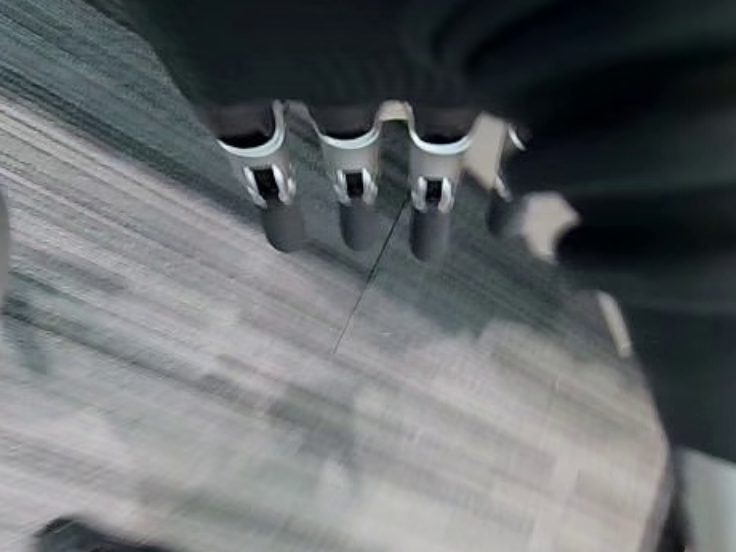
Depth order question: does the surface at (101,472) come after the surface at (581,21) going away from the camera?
Yep.
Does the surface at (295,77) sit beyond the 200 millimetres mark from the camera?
Nope.
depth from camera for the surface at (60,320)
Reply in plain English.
About 491 millimetres from the camera.
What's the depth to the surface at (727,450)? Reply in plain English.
60 millimetres, roughly.
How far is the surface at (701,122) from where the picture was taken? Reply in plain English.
About 48 millimetres from the camera.
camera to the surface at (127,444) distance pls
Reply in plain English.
520 millimetres, roughly.
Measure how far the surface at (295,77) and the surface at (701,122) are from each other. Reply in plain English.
Best guess: 60 millimetres.
